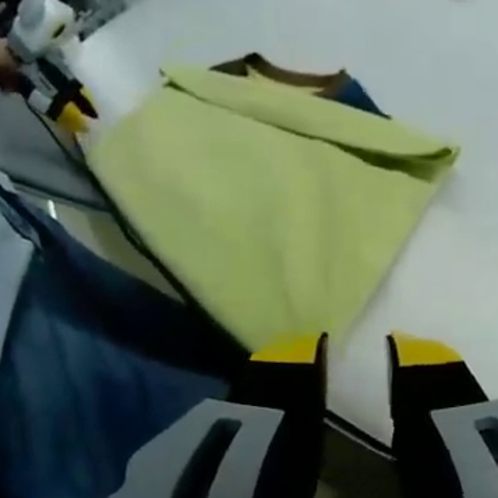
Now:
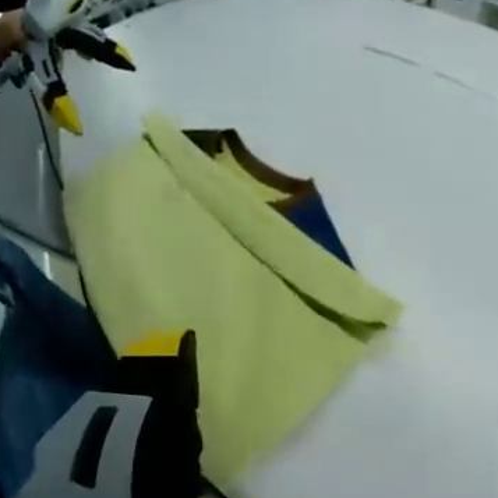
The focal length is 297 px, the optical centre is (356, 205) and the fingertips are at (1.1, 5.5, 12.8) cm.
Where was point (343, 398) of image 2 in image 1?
[423, 234]
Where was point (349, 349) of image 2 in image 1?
[418, 188]
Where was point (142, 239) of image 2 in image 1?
[186, 155]
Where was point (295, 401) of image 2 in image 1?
[377, 248]
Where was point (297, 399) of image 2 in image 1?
[380, 246]
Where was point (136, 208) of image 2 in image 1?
[173, 135]
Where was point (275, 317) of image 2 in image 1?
[337, 181]
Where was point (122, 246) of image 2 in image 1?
[165, 170]
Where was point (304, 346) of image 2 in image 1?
[375, 194]
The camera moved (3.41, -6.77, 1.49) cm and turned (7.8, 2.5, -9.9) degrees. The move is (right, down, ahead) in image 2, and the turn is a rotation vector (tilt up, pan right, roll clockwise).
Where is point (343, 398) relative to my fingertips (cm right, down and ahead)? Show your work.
Same point in image 1: (423, 234)
Lens distortion: too large to triangulate
Depth by eye ≈ 15.1 cm
Right of the camera ≈ -0.8 cm
Down from the camera ≈ 11.6 cm
Offset = (right, down, depth) − fingertips = (-0.8, 11.6, 15.1) − (1.1, 5.5, 12.8) = (-1.9, 6.1, 2.3) cm
Between the fingers? no
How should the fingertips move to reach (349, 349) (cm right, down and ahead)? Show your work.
Same point in image 1: (418, 188)
Lens distortion: too large to triangulate
Depth by eye ≈ 16.9 cm
Right of the camera ≈ -0.5 cm
Down from the camera ≈ 9.0 cm
Offset = (right, down, depth) − fingertips = (-0.5, 9.0, 16.9) − (1.1, 5.5, 12.8) = (-1.6, 3.5, 4.1) cm
Between the fingers? no
